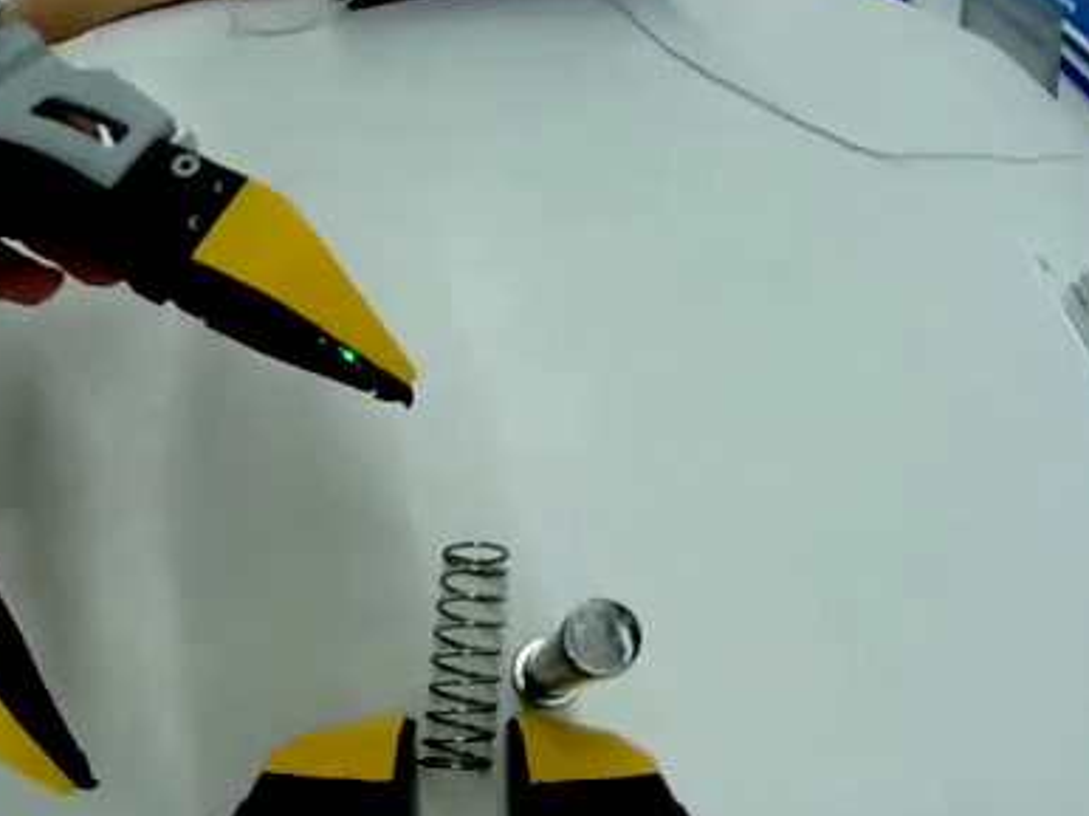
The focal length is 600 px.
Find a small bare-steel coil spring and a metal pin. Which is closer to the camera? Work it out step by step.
Small bare-steel coil spring: at (472, 566), depth ≈ 13.8 cm
Metal pin: at (593, 645), depth ≈ 7.6 cm
Compare the depths: 7.6 < 13.8
Answer: metal pin
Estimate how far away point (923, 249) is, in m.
0.201
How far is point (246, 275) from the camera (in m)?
0.093
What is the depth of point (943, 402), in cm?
16.3
